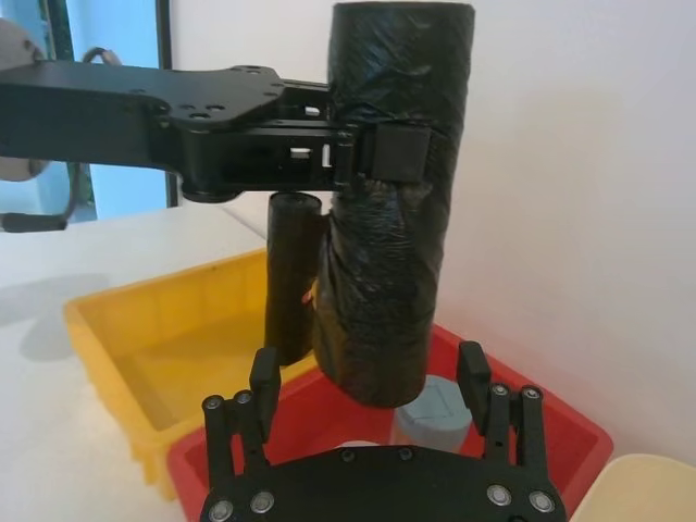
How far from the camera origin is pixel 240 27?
587 mm

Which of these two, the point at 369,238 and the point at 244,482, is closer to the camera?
the point at 244,482

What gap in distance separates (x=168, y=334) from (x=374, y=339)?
311 millimetres

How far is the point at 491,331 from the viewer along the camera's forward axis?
0.407 m

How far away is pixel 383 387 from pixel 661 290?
0.233 meters

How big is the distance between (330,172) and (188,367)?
316 mm

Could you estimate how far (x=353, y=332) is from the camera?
0.183m

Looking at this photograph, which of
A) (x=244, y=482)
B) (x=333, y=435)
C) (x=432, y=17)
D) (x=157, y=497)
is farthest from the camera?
(x=333, y=435)

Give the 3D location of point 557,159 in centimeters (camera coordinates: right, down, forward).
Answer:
(16.0, -7.9, 32.8)

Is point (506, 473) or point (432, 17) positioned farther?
point (432, 17)

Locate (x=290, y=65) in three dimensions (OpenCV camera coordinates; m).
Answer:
(-0.073, -0.241, 0.524)

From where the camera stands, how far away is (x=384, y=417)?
14.63 inches

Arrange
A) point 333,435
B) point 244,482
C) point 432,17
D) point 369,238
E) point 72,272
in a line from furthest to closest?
1. point 72,272
2. point 333,435
3. point 369,238
4. point 432,17
5. point 244,482

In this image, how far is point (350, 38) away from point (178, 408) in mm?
323

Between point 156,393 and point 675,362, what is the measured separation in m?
0.406

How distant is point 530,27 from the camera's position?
1.055 feet

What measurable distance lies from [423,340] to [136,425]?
189 millimetres

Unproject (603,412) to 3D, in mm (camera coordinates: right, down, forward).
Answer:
(205, 123, 344)

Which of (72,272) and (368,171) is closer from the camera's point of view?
(368,171)

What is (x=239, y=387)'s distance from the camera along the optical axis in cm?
38.4

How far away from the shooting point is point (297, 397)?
303 millimetres

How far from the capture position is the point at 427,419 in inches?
10.58

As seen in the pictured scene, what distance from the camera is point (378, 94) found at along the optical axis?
0.484 ft
